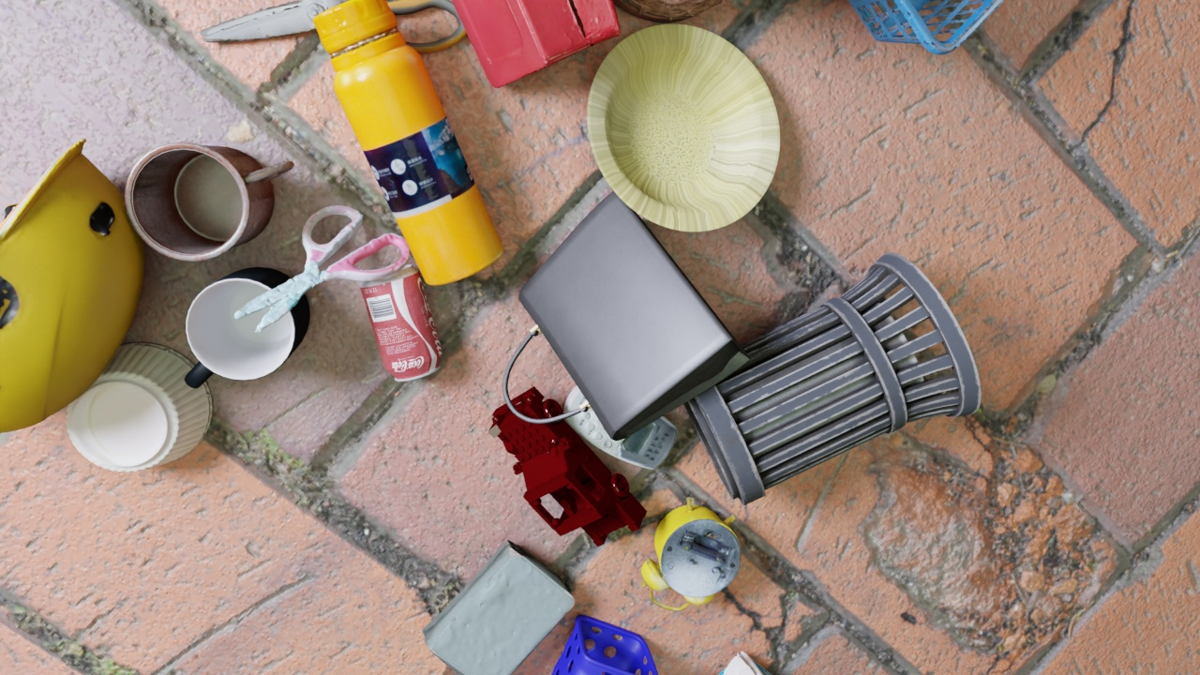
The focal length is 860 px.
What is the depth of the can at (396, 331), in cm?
77.5
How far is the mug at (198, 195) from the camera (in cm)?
70.6
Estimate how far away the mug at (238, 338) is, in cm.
73.6
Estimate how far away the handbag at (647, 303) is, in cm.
75.9
